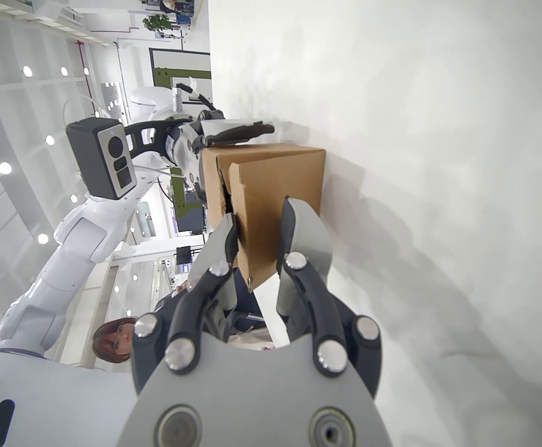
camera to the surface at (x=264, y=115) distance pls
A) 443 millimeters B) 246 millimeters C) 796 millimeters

B) 246 millimeters

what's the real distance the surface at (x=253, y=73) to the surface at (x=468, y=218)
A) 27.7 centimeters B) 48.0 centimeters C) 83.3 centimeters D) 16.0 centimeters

A) 27.7 centimeters

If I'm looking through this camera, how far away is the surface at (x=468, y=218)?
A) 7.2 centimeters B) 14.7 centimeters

A) 7.2 centimeters

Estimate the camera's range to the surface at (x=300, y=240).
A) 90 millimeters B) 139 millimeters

A) 90 millimeters

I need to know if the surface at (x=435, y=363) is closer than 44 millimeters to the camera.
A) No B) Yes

A) No

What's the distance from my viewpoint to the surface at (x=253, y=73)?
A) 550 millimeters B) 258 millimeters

B) 258 millimeters

